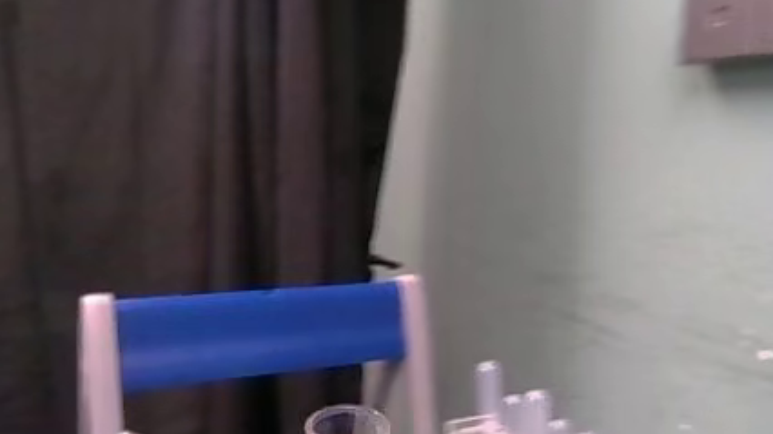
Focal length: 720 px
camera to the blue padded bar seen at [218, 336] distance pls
Close to 58.5 centimeters.

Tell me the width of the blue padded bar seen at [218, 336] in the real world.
Around 7.0 centimeters, I'd say.

